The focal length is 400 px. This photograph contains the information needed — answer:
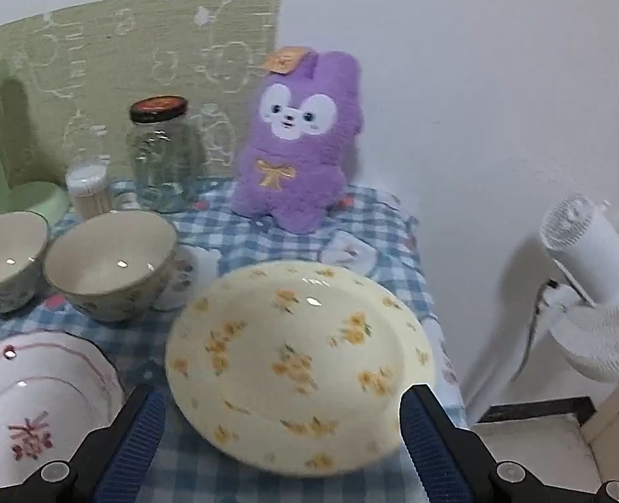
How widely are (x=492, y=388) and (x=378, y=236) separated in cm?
39.2

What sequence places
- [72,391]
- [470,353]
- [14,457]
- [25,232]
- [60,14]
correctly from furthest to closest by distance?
[470,353] → [60,14] → [25,232] → [72,391] → [14,457]

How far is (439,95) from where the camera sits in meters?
0.507

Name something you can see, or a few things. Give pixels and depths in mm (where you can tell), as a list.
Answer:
- round yellow-flowered plate (298, 368): 315 mm
- purple plush toy (298, 144): 435 mm
- red-patterned plate (30, 419): 240 mm
- table (285, 498): 226 mm
- glass jar (160, 159)
- white fan (618, 288): 445 mm

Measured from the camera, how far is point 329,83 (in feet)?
1.426

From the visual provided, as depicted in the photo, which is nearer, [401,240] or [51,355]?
[51,355]

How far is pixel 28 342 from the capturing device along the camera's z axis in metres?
0.271

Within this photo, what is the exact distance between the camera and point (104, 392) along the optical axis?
0.251m

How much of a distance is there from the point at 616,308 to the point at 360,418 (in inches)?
17.62

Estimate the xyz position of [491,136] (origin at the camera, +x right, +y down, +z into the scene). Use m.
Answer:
(0.271, -0.174, 0.541)

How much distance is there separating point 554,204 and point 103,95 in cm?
73.2

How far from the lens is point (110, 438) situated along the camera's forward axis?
0.079 m

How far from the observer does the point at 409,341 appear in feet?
1.029

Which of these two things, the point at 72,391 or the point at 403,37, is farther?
the point at 403,37

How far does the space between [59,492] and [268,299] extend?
0.298 meters

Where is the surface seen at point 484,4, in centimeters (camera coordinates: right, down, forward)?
(23.5, -33.1, 42.6)

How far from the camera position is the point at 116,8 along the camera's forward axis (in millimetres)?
412

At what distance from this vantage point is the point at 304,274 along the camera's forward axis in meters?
0.369
